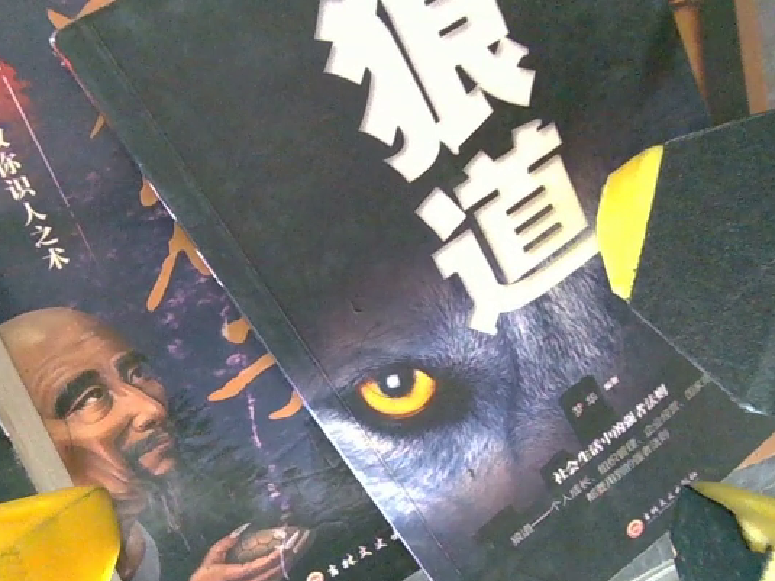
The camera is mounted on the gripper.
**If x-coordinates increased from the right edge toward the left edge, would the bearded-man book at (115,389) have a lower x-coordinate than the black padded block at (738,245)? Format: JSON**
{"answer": "no"}

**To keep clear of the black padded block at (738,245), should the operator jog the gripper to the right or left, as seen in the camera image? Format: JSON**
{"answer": "left"}

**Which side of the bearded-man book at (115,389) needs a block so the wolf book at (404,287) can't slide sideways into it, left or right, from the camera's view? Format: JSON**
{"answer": "right"}

